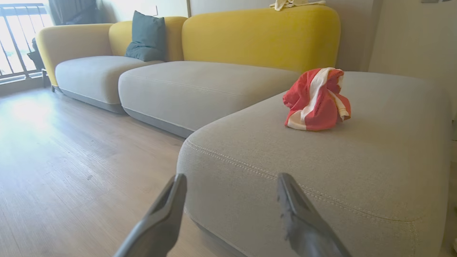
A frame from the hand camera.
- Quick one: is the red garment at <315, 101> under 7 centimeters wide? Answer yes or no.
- No
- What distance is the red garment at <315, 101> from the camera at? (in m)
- Around 0.504 meters
